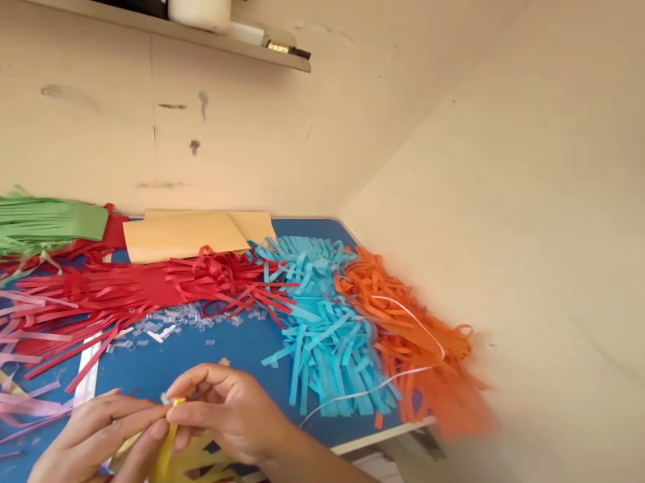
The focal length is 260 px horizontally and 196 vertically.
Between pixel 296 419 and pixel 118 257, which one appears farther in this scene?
pixel 118 257

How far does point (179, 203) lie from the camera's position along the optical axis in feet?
1.79

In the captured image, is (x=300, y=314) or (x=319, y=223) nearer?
(x=300, y=314)

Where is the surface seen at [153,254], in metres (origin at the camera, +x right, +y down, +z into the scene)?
(-0.316, 0.031, 0.431)

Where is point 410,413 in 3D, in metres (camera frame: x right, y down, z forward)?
(0.130, 0.348, 0.421)

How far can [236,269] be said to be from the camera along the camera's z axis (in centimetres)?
49.3

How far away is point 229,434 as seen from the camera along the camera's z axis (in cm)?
18.3

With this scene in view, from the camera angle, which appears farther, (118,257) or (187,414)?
(118,257)

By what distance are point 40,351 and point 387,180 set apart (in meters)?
0.76

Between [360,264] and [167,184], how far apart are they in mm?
479

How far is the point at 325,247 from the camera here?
2.147 ft

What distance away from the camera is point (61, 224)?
0.37 m

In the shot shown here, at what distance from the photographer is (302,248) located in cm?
62.7

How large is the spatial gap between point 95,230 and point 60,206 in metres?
0.09

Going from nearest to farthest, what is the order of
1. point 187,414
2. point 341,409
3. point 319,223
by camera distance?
point 187,414 → point 341,409 → point 319,223

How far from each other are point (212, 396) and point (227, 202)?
0.52 metres

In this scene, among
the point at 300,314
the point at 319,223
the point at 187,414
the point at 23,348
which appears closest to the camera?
the point at 187,414

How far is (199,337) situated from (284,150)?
490 mm

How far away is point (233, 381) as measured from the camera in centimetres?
22.2

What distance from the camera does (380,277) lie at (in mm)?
609

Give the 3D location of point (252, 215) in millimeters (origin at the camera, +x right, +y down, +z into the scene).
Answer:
(-174, -87, 640)

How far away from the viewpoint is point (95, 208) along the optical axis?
1.463ft

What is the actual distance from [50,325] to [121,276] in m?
0.13
